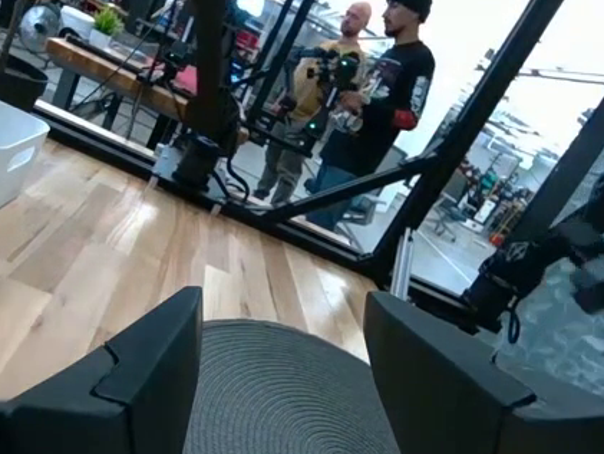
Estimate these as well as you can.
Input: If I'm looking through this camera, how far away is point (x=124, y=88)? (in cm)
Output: 169.8 centimeters
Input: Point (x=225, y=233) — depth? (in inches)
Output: 27.4 inches
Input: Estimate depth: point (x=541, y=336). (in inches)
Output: 97.5 inches
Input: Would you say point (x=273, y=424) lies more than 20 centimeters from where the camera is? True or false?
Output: true
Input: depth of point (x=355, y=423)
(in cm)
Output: 42.5 centimeters
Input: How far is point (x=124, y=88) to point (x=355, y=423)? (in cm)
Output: 162.3 centimeters
